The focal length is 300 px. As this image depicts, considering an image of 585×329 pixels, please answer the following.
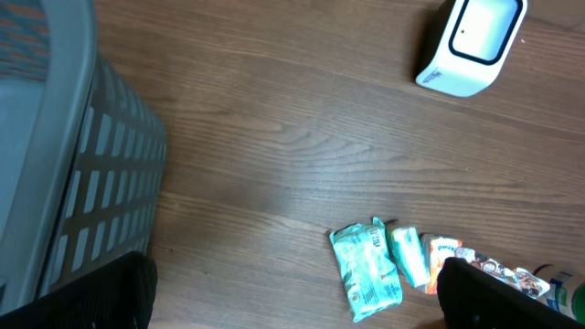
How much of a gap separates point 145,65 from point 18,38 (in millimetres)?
127

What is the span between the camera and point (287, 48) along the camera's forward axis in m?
0.413

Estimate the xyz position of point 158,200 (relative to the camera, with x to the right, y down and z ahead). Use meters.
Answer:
(-0.178, 0.046, 0.387)

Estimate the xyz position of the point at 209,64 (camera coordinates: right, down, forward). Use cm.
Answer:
(-11.5, -13.7, 40.1)

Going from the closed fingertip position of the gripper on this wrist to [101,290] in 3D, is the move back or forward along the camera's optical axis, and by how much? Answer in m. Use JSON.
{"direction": "back", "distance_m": 0.022}

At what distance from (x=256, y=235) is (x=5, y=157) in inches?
12.65

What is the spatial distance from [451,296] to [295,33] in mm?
399

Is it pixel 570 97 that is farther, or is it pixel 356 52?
pixel 570 97

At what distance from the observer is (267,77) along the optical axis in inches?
16.09

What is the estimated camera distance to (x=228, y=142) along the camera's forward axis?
40.0cm

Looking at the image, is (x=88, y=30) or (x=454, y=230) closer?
(x=88, y=30)

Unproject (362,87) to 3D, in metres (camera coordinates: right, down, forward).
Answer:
(0.097, -0.111, 0.422)

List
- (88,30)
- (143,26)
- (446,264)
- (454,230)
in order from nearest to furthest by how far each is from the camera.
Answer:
(446,264) < (88,30) < (143,26) < (454,230)

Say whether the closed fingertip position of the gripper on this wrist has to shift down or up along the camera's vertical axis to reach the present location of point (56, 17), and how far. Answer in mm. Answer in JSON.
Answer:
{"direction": "up", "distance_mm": 95}

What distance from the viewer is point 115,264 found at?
8.1 centimetres

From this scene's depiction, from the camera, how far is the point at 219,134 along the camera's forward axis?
0.399 m

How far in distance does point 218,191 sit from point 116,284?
12.65 inches

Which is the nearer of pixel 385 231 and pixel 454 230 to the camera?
pixel 385 231

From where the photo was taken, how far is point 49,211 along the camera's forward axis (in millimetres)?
121

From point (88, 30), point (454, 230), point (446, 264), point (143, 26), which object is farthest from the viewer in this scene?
point (454, 230)

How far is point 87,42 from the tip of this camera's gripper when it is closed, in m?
0.124

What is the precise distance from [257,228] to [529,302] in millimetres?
355

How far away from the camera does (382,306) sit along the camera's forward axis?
1.235ft

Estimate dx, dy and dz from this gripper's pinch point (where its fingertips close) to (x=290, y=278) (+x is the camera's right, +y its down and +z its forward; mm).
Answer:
(-5, 120, 307)

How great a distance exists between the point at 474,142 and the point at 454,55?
0.466 feet

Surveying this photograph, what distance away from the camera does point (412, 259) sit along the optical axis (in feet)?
1.209

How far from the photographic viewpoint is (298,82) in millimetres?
413
